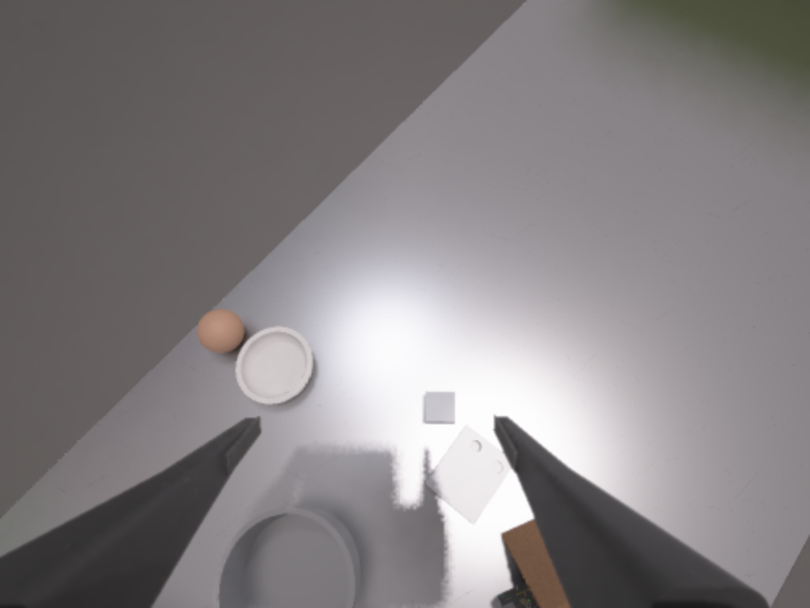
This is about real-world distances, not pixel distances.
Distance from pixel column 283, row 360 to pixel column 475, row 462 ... 202 mm
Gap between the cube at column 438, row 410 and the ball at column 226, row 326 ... 185 mm
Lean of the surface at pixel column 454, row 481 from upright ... 90 deg
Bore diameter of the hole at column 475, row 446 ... 10 mm
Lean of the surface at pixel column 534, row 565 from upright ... 28 deg
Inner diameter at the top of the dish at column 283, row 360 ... 64 mm
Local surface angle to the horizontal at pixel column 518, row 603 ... 90 deg
